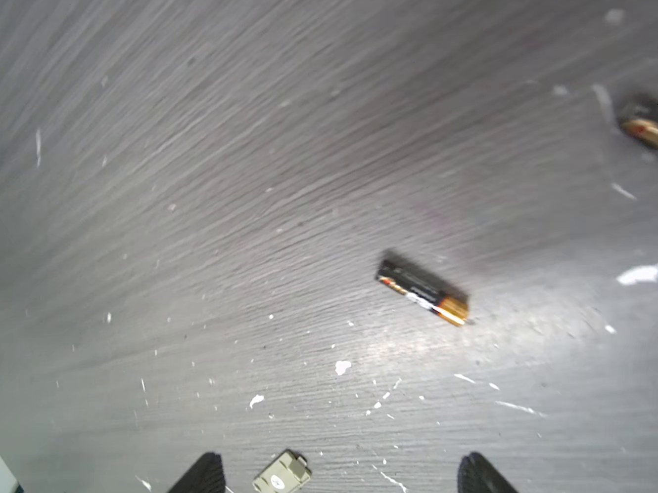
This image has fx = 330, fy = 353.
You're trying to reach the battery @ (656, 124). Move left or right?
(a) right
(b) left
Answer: (a) right
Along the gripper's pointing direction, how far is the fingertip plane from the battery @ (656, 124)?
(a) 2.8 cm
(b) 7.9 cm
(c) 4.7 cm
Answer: (c) 4.7 cm
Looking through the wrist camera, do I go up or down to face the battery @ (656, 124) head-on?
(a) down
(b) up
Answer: (b) up
